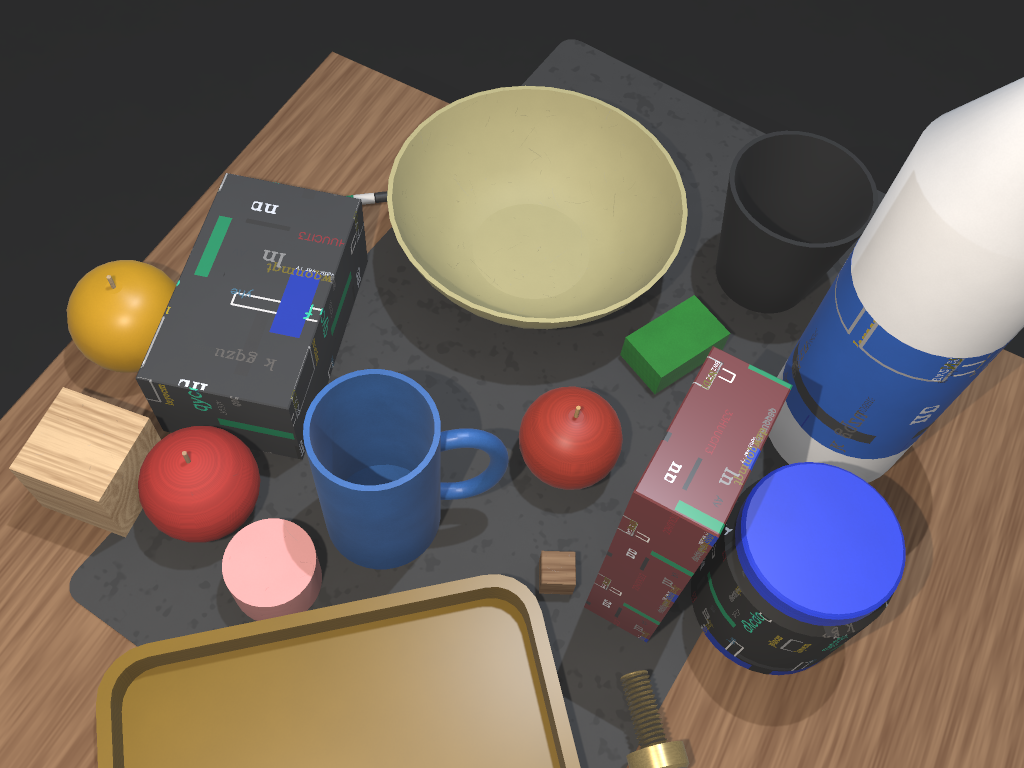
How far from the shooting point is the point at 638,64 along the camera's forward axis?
165.3 cm

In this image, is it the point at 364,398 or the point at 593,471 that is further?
the point at 593,471

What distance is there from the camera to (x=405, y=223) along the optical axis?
641mm

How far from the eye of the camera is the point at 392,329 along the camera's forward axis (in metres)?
0.653

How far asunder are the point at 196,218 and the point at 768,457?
0.410m

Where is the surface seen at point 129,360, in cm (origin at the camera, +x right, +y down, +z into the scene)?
(-22.4, -1.4, 59.0)

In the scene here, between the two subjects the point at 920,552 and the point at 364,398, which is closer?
the point at 364,398

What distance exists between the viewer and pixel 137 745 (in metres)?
0.518

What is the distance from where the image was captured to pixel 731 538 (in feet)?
1.654

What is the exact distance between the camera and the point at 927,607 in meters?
0.585

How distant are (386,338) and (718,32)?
4.162 ft

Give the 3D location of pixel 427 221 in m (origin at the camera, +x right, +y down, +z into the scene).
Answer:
(-0.056, -0.108, 0.668)

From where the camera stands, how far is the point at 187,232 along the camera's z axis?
0.681 m

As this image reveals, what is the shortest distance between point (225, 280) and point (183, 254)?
4.18 inches

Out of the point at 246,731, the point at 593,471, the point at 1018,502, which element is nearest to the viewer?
the point at 246,731

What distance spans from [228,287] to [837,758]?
42.6 cm

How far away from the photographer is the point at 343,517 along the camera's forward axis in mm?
515
